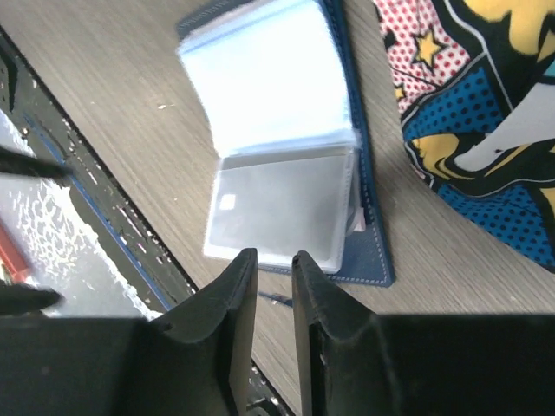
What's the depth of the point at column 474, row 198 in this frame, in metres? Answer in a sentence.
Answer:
From the viewpoint of this photo, the point at column 474, row 198 is 0.140 metres away.
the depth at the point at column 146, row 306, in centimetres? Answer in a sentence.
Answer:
The point at column 146, row 306 is at a depth of 40.8 centimetres.
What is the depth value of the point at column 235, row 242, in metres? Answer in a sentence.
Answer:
In camera coordinates, the point at column 235, row 242 has a depth of 0.201 metres.
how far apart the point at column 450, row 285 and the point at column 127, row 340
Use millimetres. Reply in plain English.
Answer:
Straight-line distance, the point at column 450, row 285 to the point at column 127, row 340: 171 millimetres.
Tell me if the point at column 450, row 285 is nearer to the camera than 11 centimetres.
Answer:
No
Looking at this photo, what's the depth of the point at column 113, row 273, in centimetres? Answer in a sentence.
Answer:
Along the camera's viewing axis, the point at column 113, row 273 is 43.1 centimetres out.
